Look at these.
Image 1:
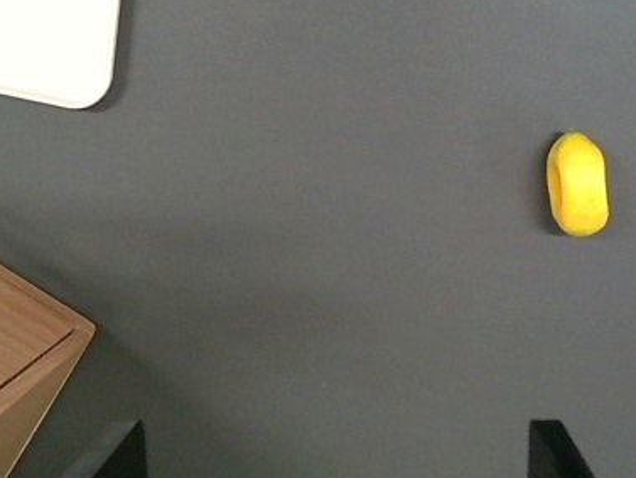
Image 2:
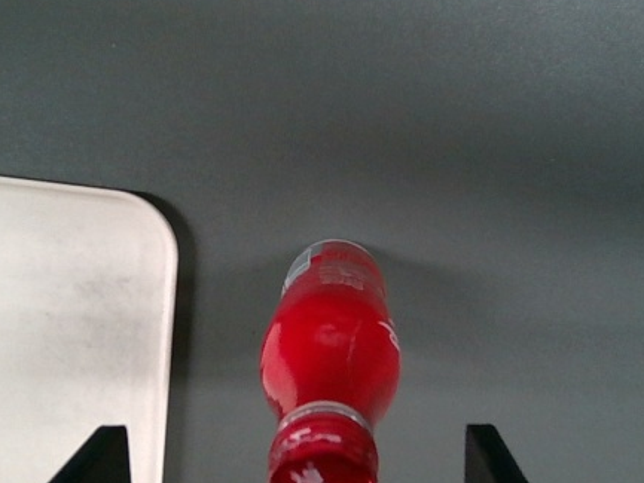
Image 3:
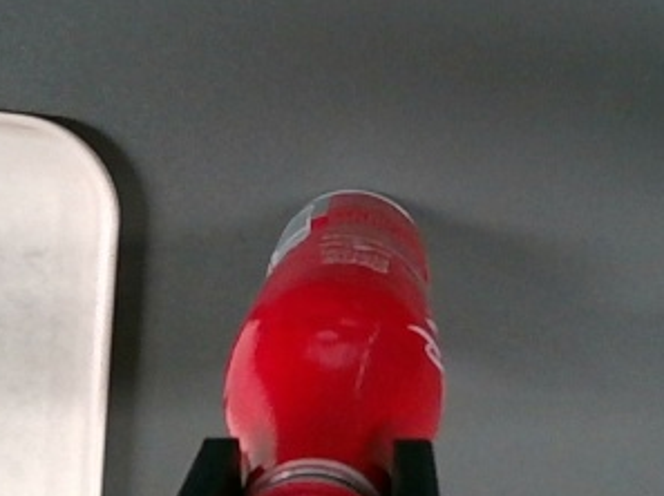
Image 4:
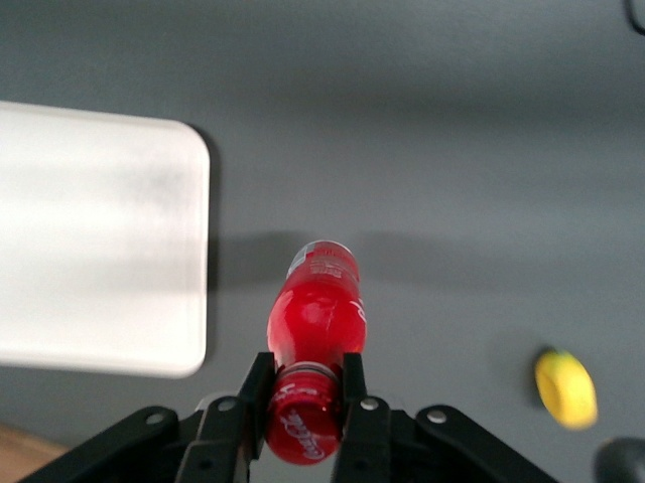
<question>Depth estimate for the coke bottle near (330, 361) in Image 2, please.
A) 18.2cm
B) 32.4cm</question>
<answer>A) 18.2cm</answer>
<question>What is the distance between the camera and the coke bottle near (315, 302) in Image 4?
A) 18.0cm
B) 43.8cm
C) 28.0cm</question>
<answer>A) 18.0cm</answer>
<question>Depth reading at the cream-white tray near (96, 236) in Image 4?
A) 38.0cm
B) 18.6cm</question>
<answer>A) 38.0cm</answer>
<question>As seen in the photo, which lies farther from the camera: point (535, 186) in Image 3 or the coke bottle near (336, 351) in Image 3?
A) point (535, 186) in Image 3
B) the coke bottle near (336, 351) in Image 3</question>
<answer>A) point (535, 186) in Image 3</answer>
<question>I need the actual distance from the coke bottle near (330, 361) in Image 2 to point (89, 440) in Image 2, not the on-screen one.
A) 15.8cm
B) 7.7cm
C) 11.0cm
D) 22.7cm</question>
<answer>B) 7.7cm</answer>
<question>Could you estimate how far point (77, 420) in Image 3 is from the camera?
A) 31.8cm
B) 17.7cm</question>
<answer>A) 31.8cm</answer>
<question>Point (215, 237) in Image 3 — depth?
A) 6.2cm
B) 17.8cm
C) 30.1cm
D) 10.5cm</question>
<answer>C) 30.1cm</answer>
